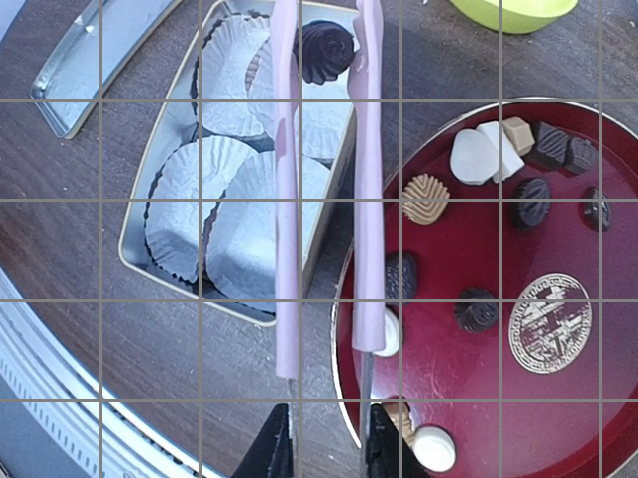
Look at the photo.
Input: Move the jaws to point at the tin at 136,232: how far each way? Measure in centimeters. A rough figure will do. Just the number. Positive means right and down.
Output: (-12, -1)
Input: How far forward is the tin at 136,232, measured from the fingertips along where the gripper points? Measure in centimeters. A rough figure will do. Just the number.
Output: 12
